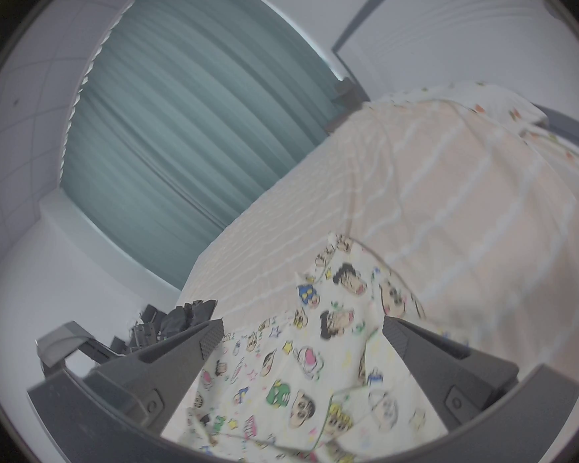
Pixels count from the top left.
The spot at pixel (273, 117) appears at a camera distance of 125 centimeters.
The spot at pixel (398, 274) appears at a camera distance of 22 centimeters.
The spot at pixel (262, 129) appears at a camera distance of 130 centimeters.
